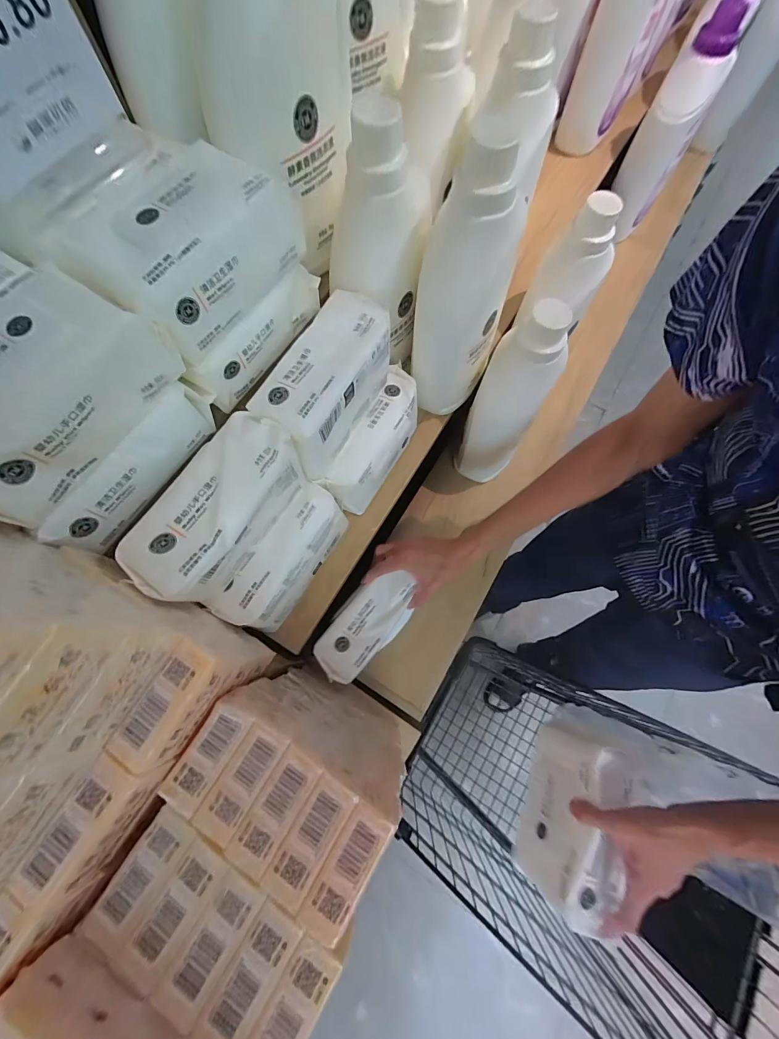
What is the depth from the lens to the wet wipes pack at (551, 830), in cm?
45.3
